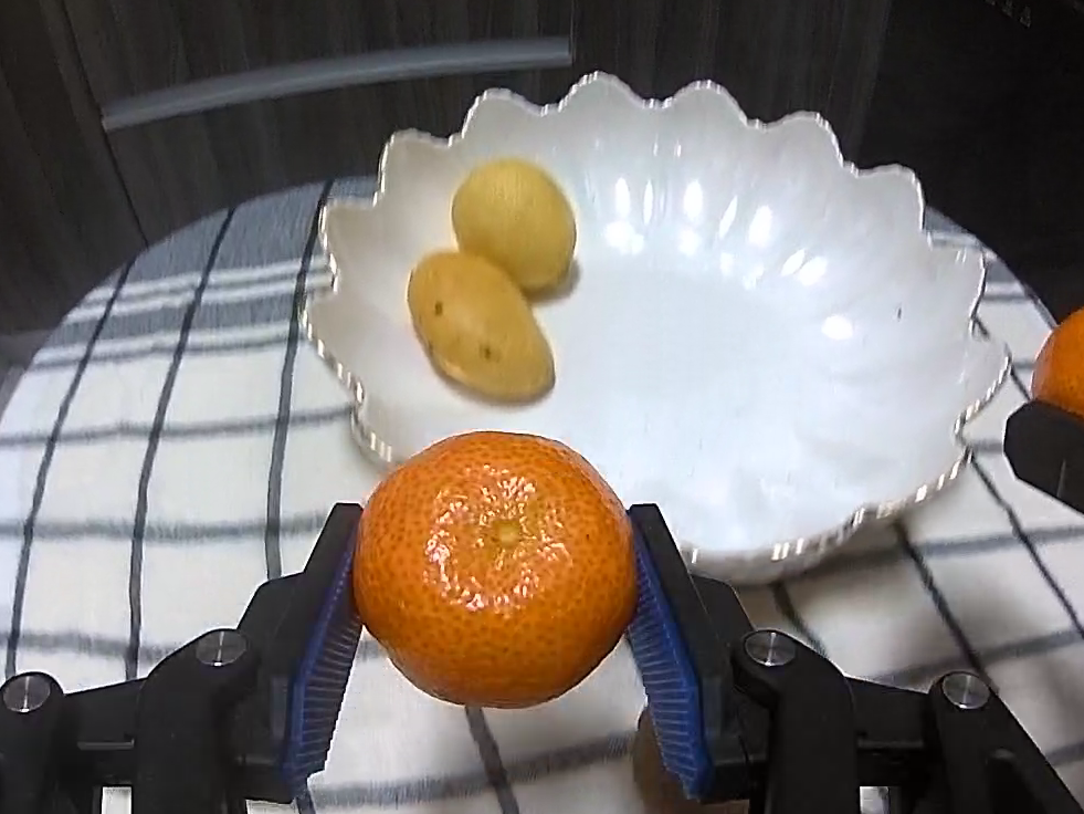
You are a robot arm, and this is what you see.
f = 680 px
Prompt: How far is the mandarin at [492, 552] from me, looking through this camera? Measure in centimeters. A rough figure will do. Just the number.
Response: 9

Prompt: Can you tell whether the mandarin at [492, 552] is broader than 2 cm?
Response: Yes

